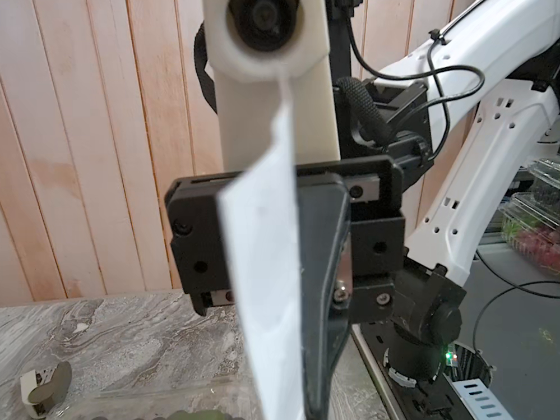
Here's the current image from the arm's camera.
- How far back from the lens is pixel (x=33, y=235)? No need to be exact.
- ~64 centimetres
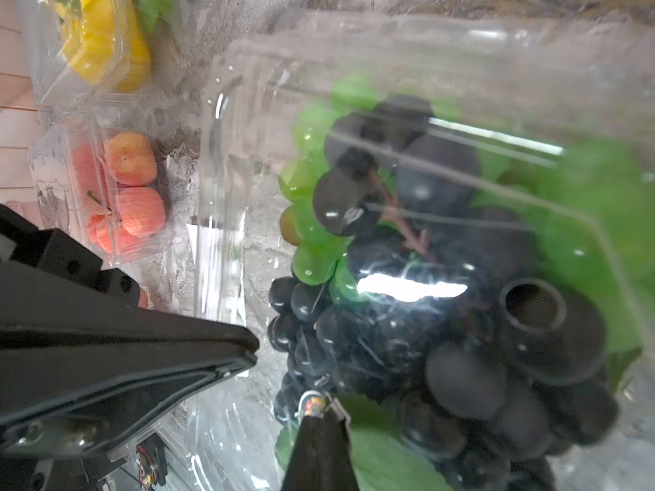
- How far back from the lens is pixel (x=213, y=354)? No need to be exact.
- ~9 centimetres
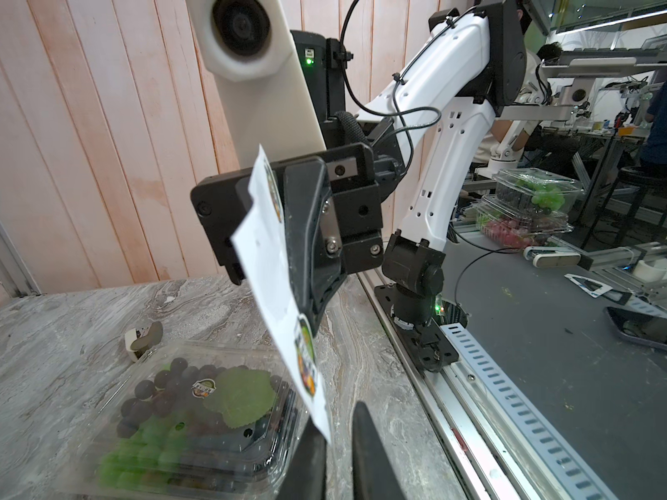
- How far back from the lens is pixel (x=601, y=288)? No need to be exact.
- ~54 centimetres
